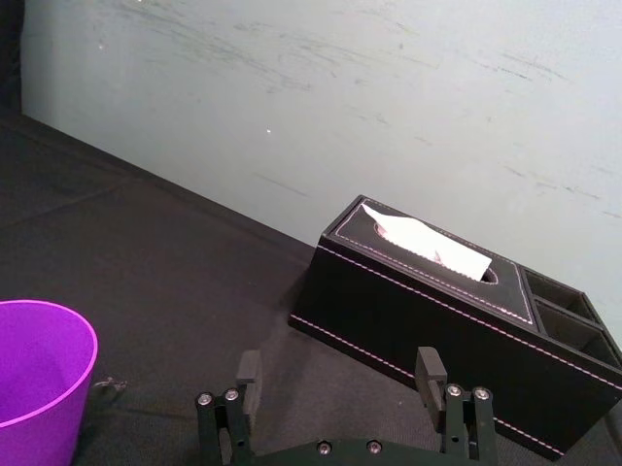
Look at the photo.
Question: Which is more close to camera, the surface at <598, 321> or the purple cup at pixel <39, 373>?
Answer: the purple cup at pixel <39, 373>

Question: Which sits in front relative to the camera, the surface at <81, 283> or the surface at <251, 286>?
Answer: the surface at <81, 283>

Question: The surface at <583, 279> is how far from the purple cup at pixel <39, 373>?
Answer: ~743 mm

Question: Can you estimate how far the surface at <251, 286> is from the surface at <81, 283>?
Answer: ~141 mm

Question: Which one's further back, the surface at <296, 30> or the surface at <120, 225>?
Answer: the surface at <296, 30>

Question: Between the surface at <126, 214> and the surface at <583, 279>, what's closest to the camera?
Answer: the surface at <126, 214>

